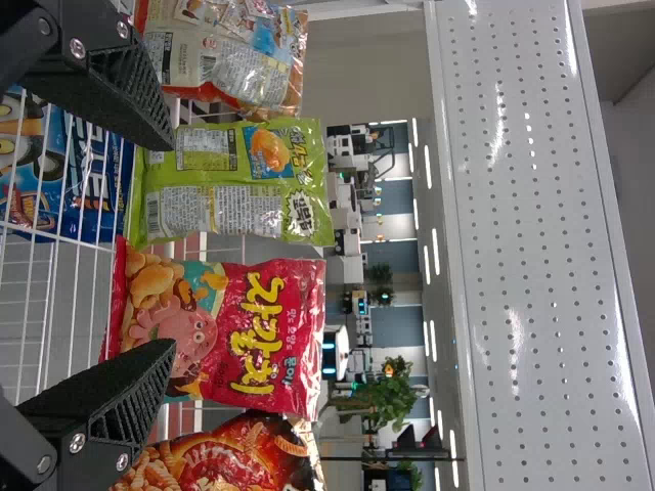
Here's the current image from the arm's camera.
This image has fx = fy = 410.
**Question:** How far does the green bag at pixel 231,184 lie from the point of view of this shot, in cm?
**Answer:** 43.4 centimeters

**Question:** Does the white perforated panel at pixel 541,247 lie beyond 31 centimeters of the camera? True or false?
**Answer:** true

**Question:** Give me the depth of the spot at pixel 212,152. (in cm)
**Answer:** 43.8 centimeters

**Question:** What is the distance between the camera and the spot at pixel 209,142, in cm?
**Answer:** 44.3 centimeters

